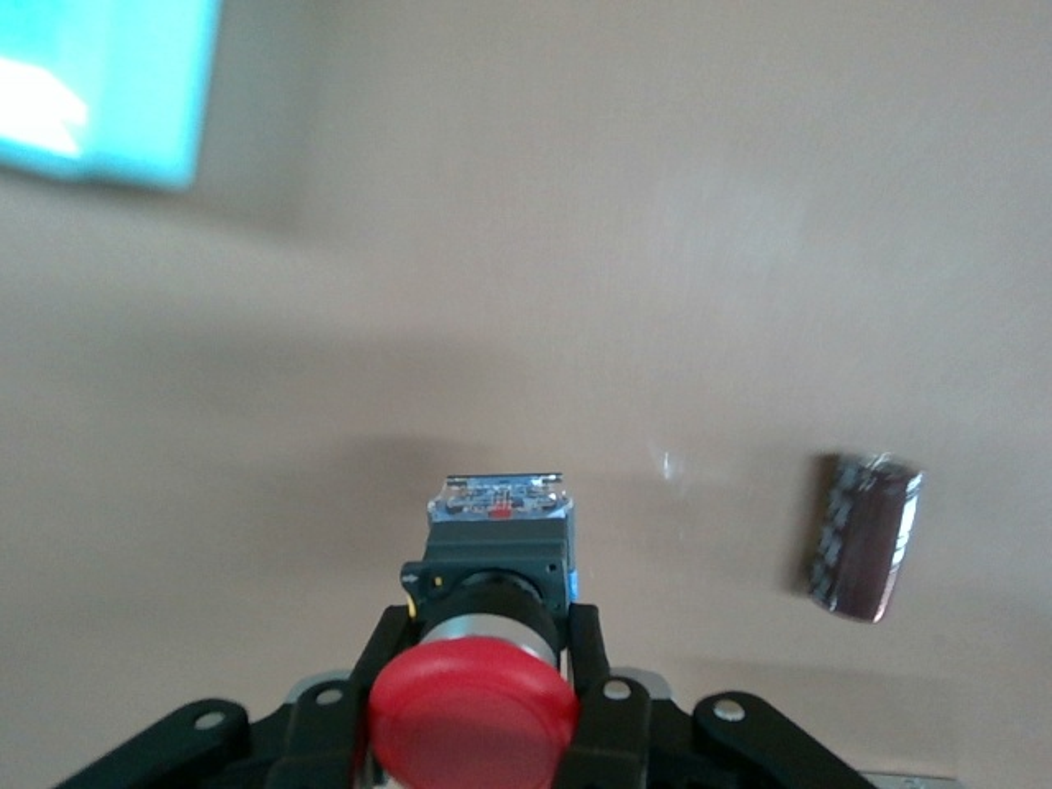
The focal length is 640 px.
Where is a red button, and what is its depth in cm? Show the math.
Location: (469, 714)
Edges: (369, 713), (577, 713)
Apparent span = 577 - 369 = 208 px
Physical span ≈ 3.7 cm
Depth = focal length · physical span / apparent span = 640 · 3.7 / 208 = 11.4 cm
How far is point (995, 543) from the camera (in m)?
0.273
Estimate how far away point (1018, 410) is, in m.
0.264
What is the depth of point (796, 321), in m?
0.255
